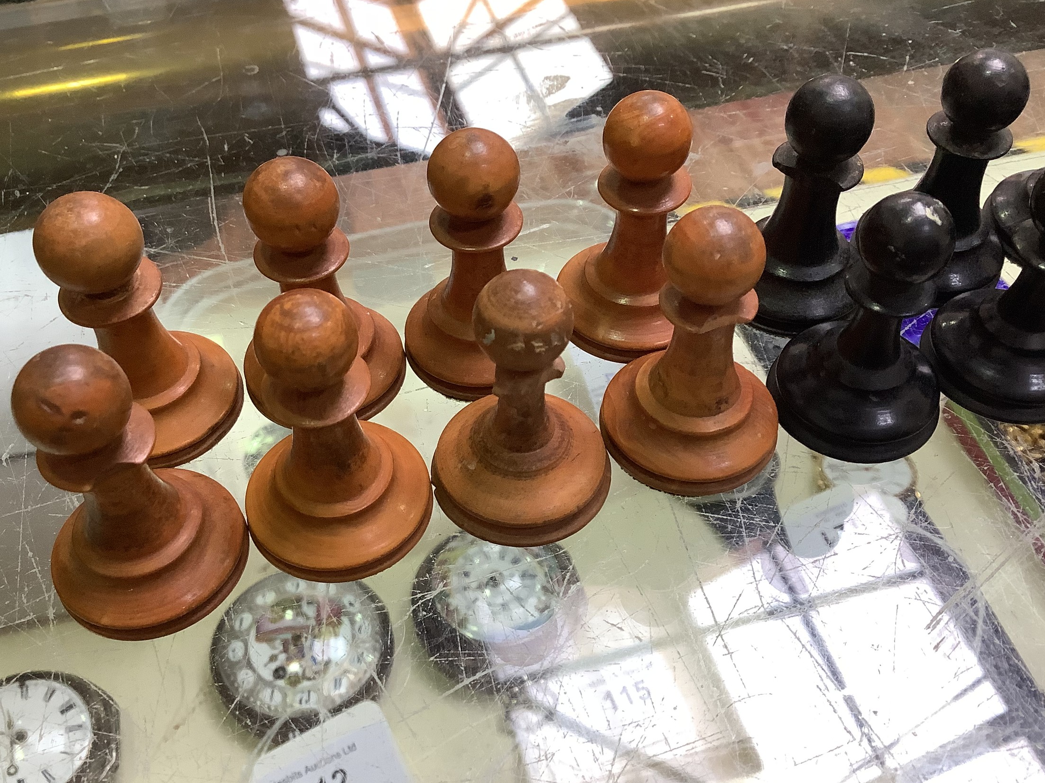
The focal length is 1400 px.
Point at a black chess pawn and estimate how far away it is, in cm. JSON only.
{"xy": [870, 348], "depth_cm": 24.2}
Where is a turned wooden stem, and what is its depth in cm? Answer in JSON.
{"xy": [131, 512], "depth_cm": 21.8}
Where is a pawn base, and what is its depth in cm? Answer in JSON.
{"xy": [174, 569], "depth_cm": 22.7}
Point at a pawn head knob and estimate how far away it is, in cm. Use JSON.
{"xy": [70, 400], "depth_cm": 19.5}
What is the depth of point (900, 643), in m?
0.237
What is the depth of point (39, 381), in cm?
19.6
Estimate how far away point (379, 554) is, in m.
0.231
